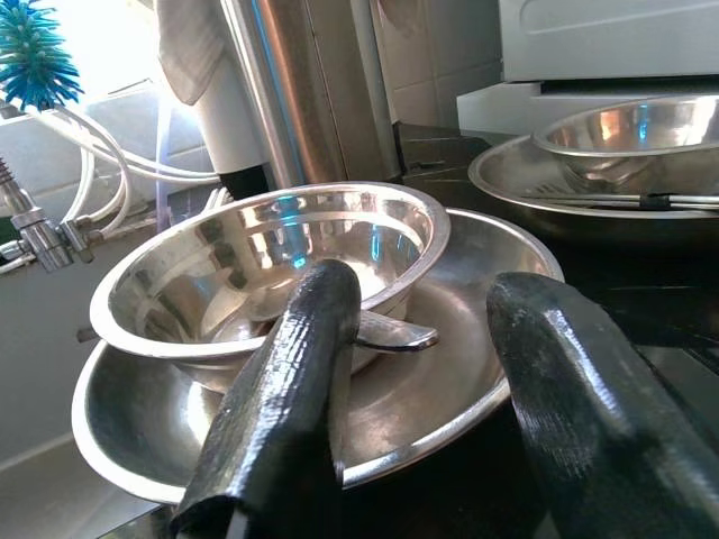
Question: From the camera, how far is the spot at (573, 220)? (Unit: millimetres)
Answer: 214

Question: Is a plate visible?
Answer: yes

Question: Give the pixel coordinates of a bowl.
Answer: (271, 282)

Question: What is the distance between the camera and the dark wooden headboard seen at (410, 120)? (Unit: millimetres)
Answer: no dark wooden headboard in this image

